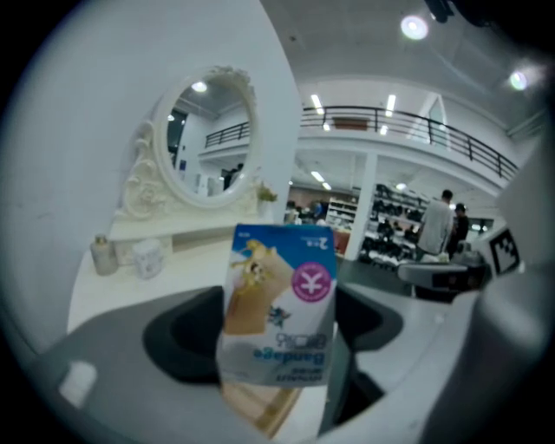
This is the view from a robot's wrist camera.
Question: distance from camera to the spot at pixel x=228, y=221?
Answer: Approximately 56.5 cm.

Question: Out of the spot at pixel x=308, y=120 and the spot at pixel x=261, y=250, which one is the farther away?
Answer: The spot at pixel x=308, y=120.

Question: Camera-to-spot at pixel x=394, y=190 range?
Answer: Approximately 202.6 cm.

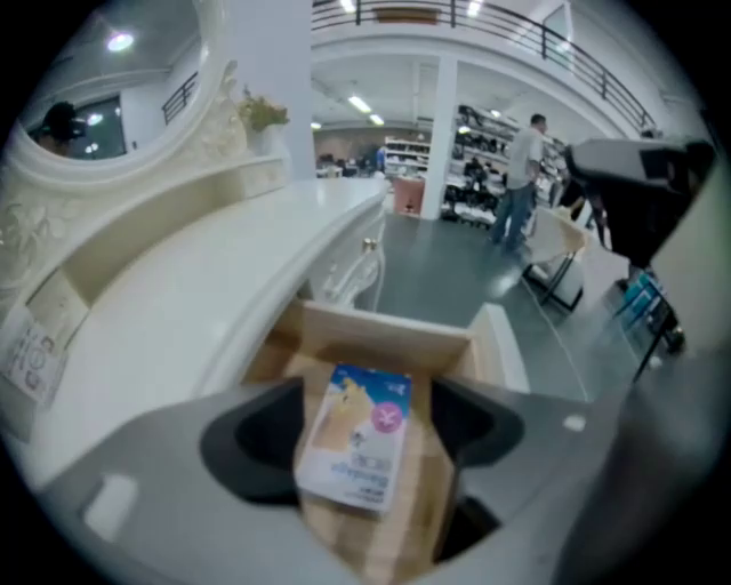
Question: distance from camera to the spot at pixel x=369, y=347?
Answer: Approximately 19.0 cm.

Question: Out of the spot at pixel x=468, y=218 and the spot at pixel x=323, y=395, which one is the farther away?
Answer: The spot at pixel x=468, y=218.

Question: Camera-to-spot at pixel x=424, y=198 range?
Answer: Approximately 219.4 cm.

